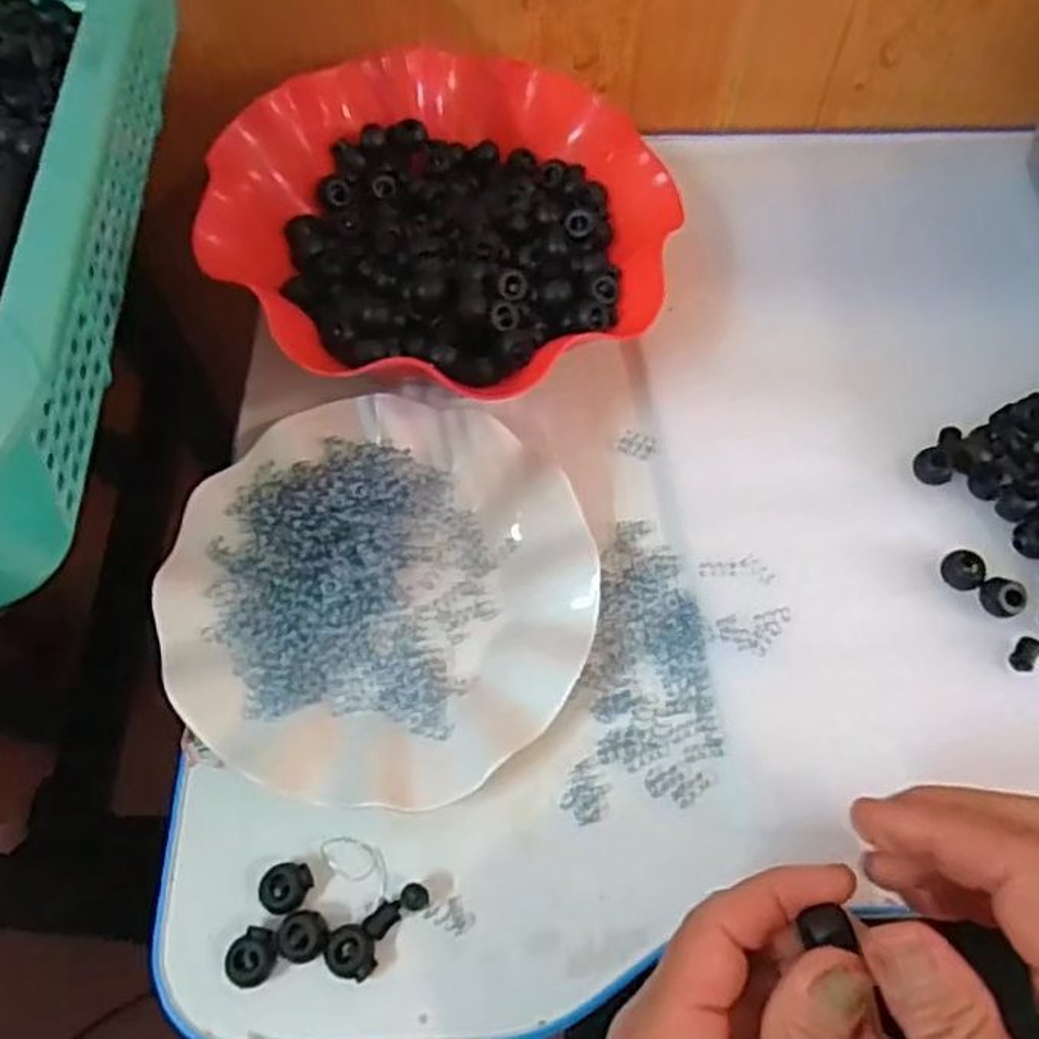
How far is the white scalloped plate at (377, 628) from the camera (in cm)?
37.8
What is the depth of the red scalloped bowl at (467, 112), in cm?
43.9
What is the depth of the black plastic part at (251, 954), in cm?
31.8
